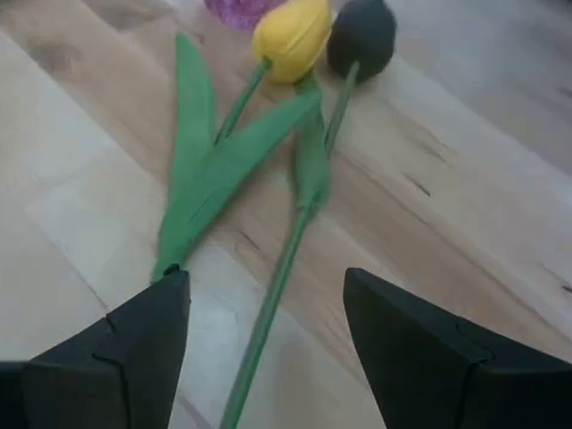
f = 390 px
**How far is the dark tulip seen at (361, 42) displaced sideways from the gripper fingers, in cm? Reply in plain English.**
Measured left/right from the fingertips, the dark tulip seen at (361, 42) sits 5.5 centimetres to the right.

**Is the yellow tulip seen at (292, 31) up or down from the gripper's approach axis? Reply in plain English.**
For pointing at the yellow tulip seen at (292, 31), the required vertical shift in the tool frame is up.

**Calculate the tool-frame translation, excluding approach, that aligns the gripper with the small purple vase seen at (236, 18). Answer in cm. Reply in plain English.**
Aligning the claw with the small purple vase seen at (236, 18) in gripper coordinates takes 0.8 centimetres to the left and 8.4 centimetres up.

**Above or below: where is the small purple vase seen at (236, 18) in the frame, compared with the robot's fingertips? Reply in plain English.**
In the frame, the small purple vase seen at (236, 18) is above the robot's fingertips.

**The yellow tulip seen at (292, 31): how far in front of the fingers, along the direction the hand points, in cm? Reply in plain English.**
Along the gripper's pointing direction, the yellow tulip seen at (292, 31) lies ahead of the fingertips by 10.0 centimetres.

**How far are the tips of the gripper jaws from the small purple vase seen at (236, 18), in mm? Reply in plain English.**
The Euclidean distance from the gripper fingertips to the small purple vase seen at (236, 18) is 170 millimetres.

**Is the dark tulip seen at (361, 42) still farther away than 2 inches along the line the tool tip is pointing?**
yes

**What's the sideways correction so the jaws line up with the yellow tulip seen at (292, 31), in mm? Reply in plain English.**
The left/right gap between the gripper fingers and the yellow tulip seen at (292, 31) measures 17 millimetres to the right.

